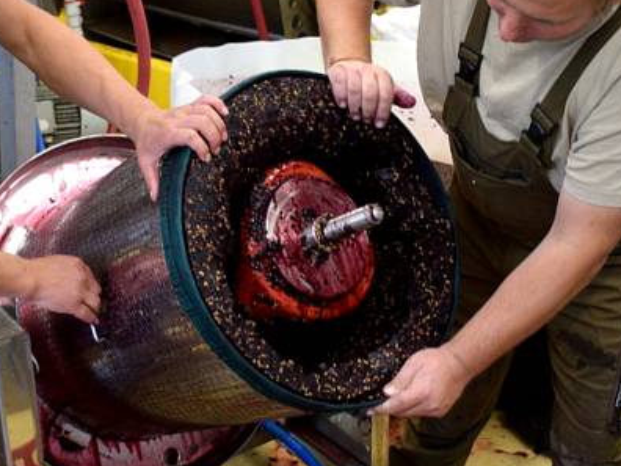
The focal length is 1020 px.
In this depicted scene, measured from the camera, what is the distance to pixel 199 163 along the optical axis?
110cm

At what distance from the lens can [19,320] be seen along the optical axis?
4.58 ft

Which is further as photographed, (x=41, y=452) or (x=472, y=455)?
(x=472, y=455)

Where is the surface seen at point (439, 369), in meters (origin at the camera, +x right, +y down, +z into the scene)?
(0.15, 0.16, 1.23)

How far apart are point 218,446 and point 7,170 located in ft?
3.29

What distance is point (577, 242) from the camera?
1355mm

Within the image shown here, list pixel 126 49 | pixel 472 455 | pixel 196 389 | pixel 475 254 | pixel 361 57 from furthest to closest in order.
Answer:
pixel 126 49 > pixel 472 455 > pixel 475 254 > pixel 361 57 > pixel 196 389

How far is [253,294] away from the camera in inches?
44.9

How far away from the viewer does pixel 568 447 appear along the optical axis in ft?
5.72

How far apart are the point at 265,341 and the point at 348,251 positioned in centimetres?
17

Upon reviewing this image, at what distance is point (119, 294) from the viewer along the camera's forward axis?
1.18 m

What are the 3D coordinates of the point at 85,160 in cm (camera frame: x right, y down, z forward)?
(-37, -12, 163)

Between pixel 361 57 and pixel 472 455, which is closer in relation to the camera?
pixel 361 57

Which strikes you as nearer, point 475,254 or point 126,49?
point 475,254

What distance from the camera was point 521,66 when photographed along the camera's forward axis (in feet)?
4.79

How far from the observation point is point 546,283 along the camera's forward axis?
1352 mm

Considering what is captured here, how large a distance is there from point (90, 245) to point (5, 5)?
1.26 ft

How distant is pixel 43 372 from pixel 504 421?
128 centimetres

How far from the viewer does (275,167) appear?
1.19m

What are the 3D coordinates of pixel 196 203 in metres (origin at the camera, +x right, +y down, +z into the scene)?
(-0.12, -0.03, 1.08)

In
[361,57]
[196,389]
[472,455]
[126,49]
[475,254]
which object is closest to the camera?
[196,389]

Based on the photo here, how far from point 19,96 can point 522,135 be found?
1245 millimetres

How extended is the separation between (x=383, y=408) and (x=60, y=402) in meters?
0.51
